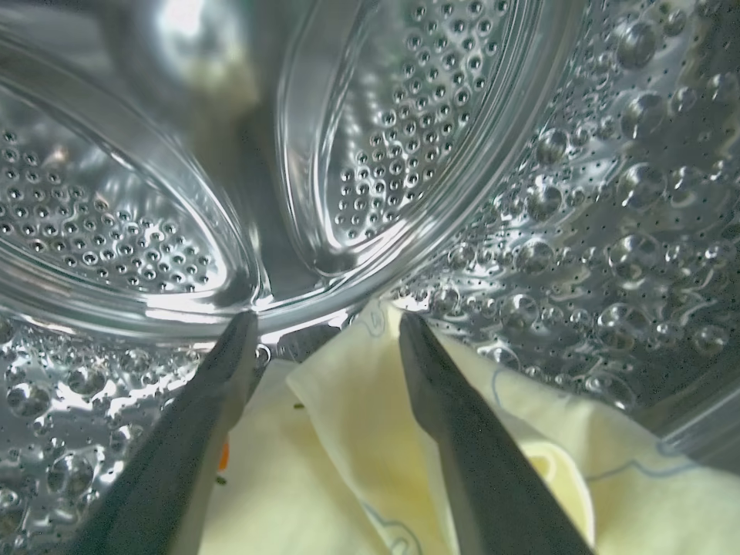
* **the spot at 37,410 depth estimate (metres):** 0.225
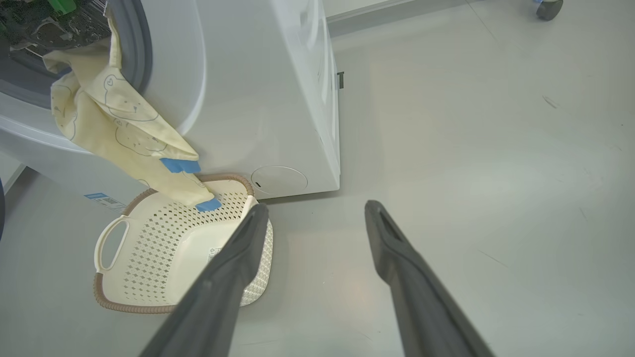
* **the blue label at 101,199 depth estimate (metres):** 0.549
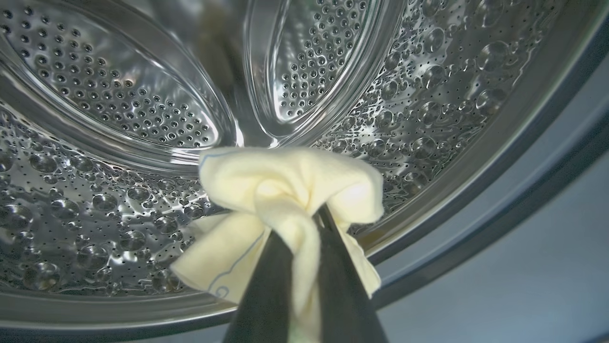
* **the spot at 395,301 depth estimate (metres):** 0.143
